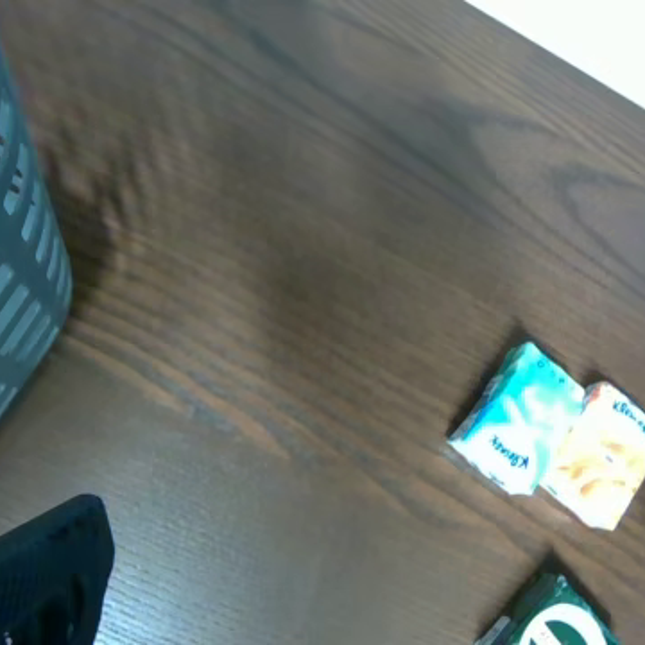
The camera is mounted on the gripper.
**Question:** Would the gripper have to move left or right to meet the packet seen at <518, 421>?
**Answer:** Right.

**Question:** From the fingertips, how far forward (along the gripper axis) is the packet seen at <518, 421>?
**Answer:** About 20.2 centimetres.

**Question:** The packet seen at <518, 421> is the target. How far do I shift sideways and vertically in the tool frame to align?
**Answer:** 7.6 centimetres right; 12.3 centimetres down.

